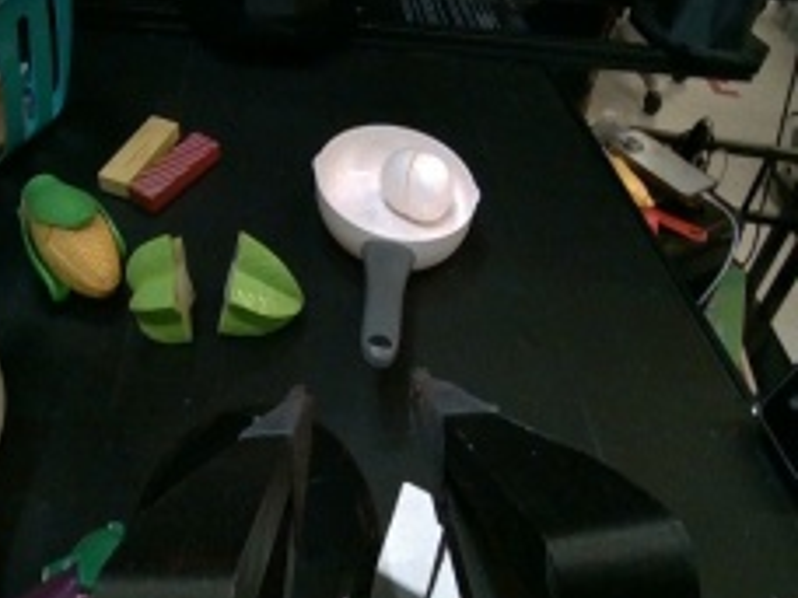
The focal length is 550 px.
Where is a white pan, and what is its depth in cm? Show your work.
Position in the image: (348, 166)
Endpoints: (350, 253), (471, 216)
Size in pixels = sqrt((471 - 350)^2 + (253 - 216)^2) = 127 px
True size ≈ 9.1 cm
Depth = focal length * true size / size in pixels = 550 * 9.1 / 127 = 39.4 cm
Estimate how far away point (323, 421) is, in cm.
30.7
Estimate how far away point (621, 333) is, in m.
0.371
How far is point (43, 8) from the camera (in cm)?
39.5
